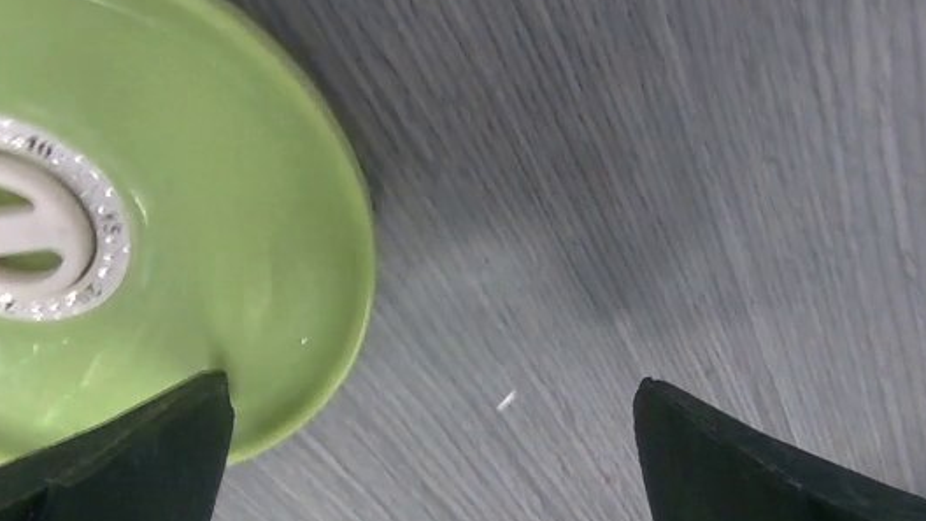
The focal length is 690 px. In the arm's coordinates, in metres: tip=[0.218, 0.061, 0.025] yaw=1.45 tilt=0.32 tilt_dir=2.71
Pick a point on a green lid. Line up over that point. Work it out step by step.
Green lid: pixel (21, 23)
Going straight down, the gripper lands at: (424, 343)
Offset right in the picture ≈ -0.064 m
Offset up in the picture ≈ 0.075 m
Picture right, in the arm's axes = (cos(yaw), sin(yaw)) = (cos(1.45), sin(1.45)) = (0.121, 0.993)
Picture up, in the arm's axes = (-sin(yaw), cos(yaw)) = (-0.993, 0.121)
Move = offset right × picture right + offset up × picture up = -0.064 × (0.121, 0.993) + 0.075 × (-0.993, 0.121) = (-0.082, -0.054) m
Goal = tip + move = (0.218, 0.061) + (-0.082, -0.054) = (0.136, 0.007) m
Length of the move = √((-0.082)² + (-0.054)²) = 0.098 m
Lined up already (within 0.02 m)? 0.098 ≥ 0.02, so no
